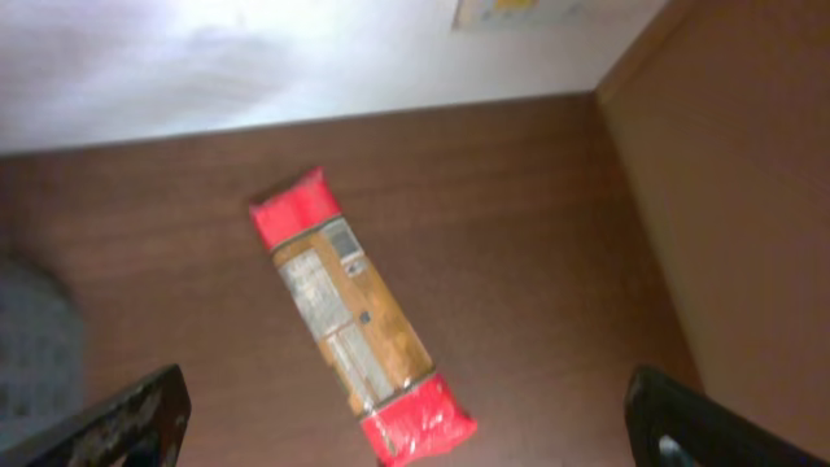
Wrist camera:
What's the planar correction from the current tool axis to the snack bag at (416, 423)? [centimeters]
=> Right: 0.4 cm and down: 24.5 cm
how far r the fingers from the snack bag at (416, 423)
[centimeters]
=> Approx. 31.8 cm
